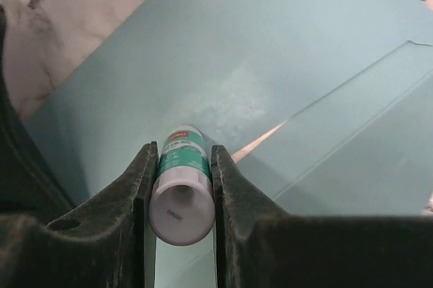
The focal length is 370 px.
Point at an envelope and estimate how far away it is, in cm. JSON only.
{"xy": [277, 18], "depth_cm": 16.6}
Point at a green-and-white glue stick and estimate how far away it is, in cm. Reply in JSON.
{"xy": [181, 192], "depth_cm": 10.8}
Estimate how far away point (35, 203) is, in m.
0.157
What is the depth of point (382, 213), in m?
0.164
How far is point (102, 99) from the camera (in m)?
0.183
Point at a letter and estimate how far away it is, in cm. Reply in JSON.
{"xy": [261, 138], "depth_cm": 17.1}
